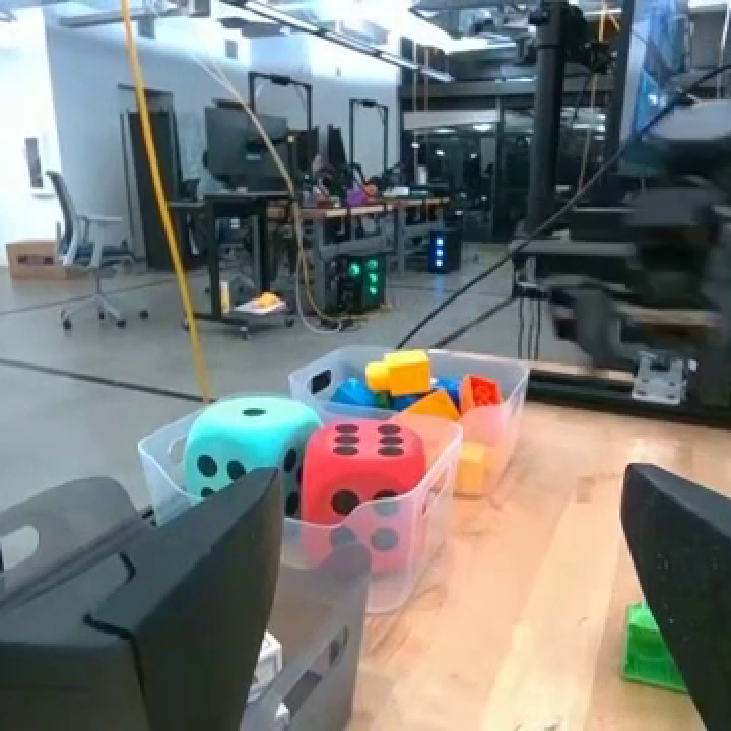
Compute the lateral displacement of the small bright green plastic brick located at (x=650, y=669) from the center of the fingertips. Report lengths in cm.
Right: 13.0 cm.
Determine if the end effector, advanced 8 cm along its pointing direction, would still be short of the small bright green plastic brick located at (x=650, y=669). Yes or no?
Yes.
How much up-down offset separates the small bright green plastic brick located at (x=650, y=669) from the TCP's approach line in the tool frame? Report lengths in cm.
Down: 21.2 cm.
